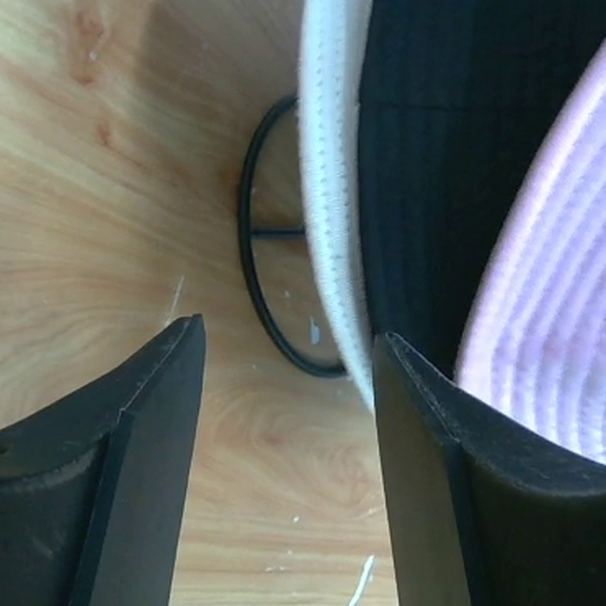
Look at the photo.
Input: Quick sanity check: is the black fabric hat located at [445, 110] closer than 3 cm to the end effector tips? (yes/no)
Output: no
